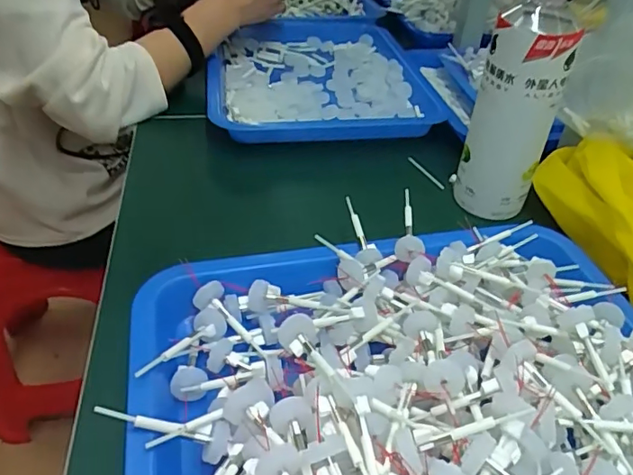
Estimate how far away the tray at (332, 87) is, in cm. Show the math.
Endpoints: (205, 111), (438, 103)
Real span ≈ 29.8 cm
Apparent span = √((438 − 205)² + (111 − 103)²) = 233 px
Focal length ≈ 530 px
Depth = focal length × real span ÷ apparent span = 530 × 29.8 ÷ 233 = 67.8 cm
